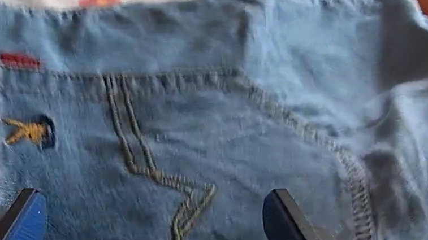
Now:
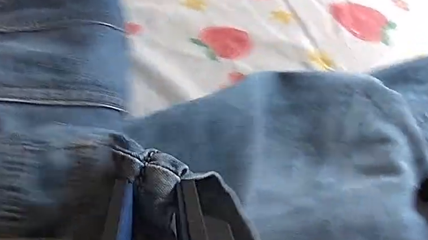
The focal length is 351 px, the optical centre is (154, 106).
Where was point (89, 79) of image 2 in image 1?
out of view
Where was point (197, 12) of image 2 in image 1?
out of view
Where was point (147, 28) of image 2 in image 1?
out of view
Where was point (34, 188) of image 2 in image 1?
out of view
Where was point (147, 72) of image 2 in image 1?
out of view
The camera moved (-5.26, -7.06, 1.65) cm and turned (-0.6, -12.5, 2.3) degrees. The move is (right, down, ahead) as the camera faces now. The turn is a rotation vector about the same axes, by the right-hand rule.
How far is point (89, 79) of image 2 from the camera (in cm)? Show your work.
In image 1: out of view, so can't triangulate
Depth by eye ≈ 20.1 cm
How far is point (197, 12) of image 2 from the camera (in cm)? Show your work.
In image 1: out of view, so can't triangulate
Depth by eye ≈ 32.3 cm
